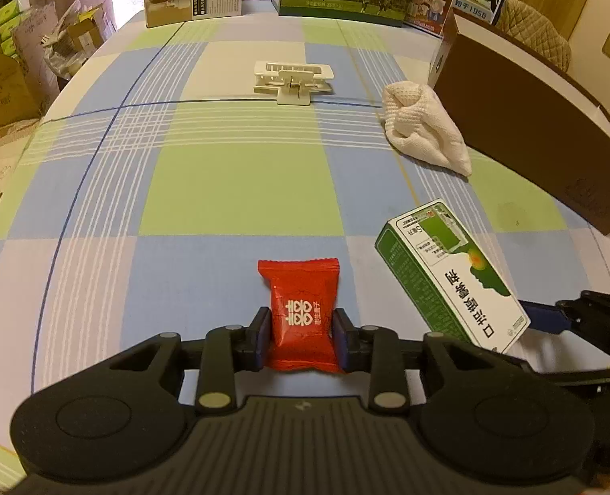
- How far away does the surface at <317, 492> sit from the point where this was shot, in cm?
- Looks like 3.7 cm.
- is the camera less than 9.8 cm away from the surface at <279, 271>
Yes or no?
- no
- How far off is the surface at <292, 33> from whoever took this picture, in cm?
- Roughly 39.4 cm from the viewpoint.
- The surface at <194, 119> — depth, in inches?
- It's 10.1 in away.
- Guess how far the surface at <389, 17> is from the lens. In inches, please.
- It's roughly 18.5 in from the lens.
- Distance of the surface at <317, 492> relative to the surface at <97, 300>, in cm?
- Approximately 18.3 cm.
